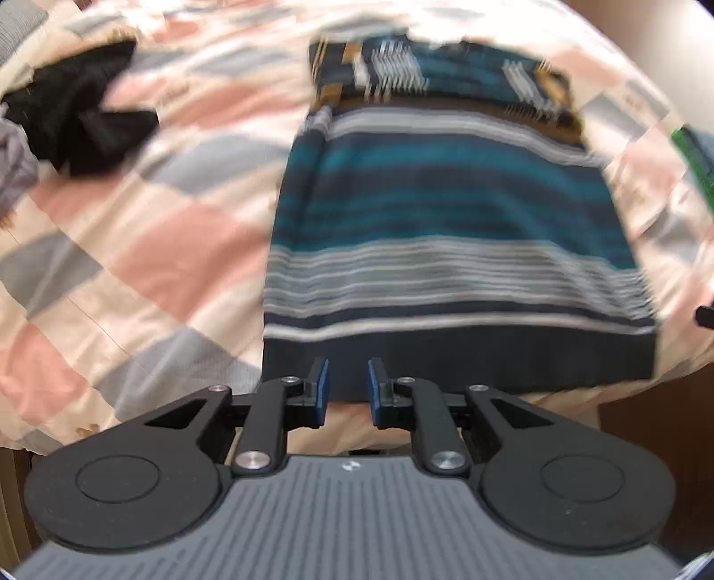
A string stretched from the dark teal-and-white striped knit shirt @ (446, 222) to point (579, 121) would measure 36 cm.
Between point (140, 526) and point (126, 295), the one more in the foreground is point (140, 526).
The camera sees the dark teal-and-white striped knit shirt @ (446, 222) at a depth of 32 cm.
